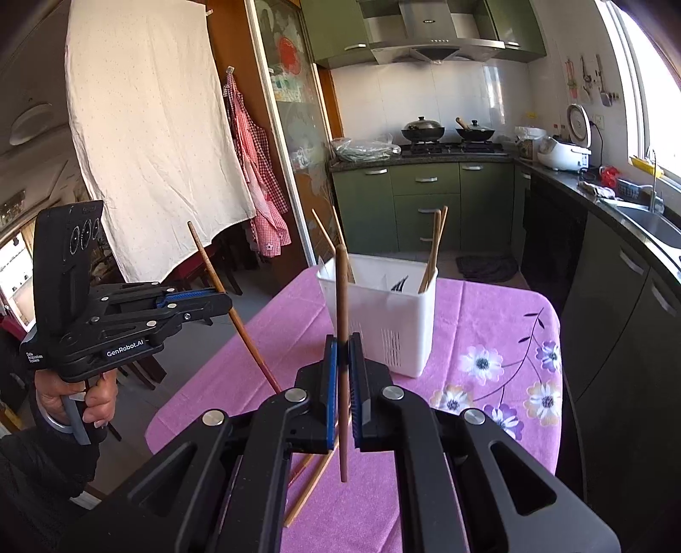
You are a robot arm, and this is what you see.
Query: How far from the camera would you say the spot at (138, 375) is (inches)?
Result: 49.7 inches
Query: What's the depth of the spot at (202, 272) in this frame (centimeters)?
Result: 174.8 centimeters
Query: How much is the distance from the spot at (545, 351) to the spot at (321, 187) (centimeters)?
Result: 156.7 centimeters
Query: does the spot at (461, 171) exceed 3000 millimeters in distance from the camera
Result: no
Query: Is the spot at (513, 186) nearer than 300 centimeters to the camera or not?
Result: yes
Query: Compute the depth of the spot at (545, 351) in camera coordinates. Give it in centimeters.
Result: 31.1 centimeters
